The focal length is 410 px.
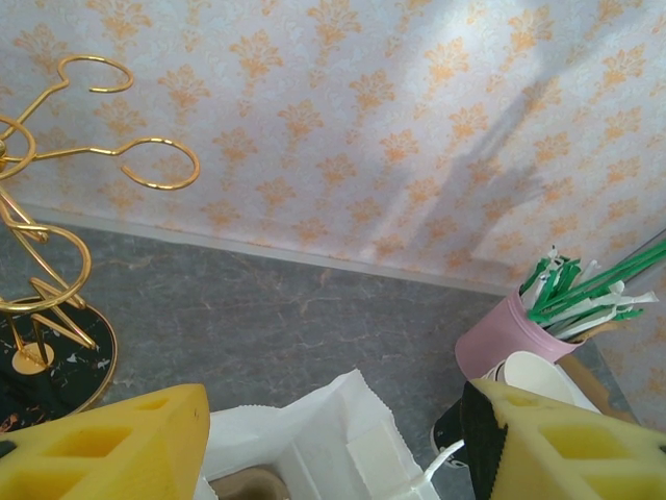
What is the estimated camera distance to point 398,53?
0.469 metres

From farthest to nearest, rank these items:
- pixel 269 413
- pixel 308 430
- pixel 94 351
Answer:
pixel 94 351 > pixel 308 430 > pixel 269 413

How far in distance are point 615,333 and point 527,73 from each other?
23.82 inches

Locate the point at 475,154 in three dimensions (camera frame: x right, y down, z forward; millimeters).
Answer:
(211, -138, 584)

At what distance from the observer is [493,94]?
1.691 ft

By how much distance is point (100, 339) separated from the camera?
0.460m

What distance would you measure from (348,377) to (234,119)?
1.251 feet

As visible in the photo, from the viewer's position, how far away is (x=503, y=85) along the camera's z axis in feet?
1.665

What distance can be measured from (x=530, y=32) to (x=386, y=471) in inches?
18.87

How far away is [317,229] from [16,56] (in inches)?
16.99

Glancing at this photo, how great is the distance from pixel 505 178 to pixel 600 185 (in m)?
0.169

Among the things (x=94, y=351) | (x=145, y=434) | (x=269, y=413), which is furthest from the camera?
(x=94, y=351)

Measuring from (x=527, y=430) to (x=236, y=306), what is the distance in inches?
20.90

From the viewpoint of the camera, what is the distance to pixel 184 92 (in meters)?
0.481

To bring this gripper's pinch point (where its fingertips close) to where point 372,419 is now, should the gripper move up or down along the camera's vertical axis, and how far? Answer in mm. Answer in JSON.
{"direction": "down", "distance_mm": 69}

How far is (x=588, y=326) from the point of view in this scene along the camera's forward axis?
0.514 m

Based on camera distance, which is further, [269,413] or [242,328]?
[242,328]

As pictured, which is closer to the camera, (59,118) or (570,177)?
(59,118)

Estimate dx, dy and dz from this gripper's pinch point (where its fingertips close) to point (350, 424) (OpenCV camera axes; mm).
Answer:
(14, 80, 176)

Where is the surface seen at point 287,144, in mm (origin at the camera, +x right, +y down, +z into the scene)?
(-54, -142, 547)

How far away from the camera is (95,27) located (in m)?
0.422

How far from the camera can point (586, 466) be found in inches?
2.26

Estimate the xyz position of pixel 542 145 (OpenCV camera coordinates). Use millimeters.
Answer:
(307, -151, 580)

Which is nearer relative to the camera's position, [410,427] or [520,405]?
[520,405]

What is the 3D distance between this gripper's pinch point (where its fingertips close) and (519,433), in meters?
0.041

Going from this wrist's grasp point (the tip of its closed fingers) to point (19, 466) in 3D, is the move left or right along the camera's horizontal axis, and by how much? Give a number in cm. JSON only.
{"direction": "left", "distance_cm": 4.7}

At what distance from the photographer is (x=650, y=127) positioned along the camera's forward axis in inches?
22.43
